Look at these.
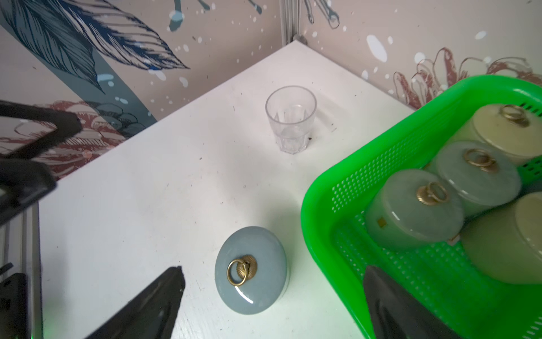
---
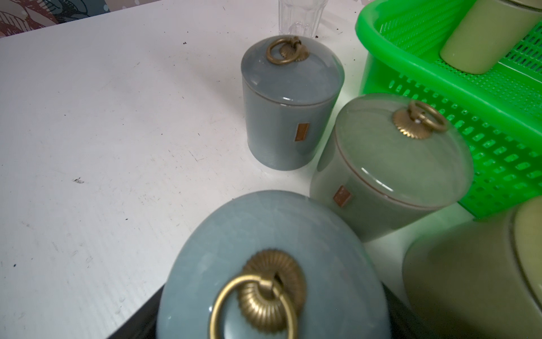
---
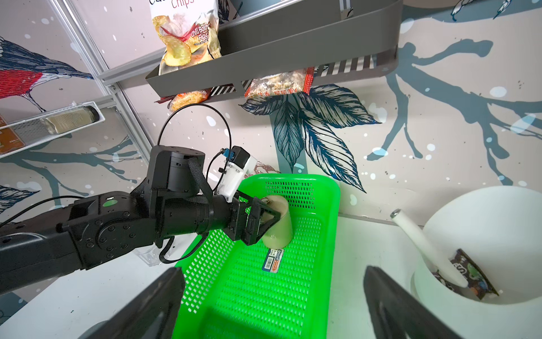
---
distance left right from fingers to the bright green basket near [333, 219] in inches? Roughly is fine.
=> 4 inches to the right
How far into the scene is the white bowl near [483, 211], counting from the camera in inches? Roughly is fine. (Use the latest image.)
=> 10 inches
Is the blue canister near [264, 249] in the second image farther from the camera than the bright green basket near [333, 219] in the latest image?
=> no
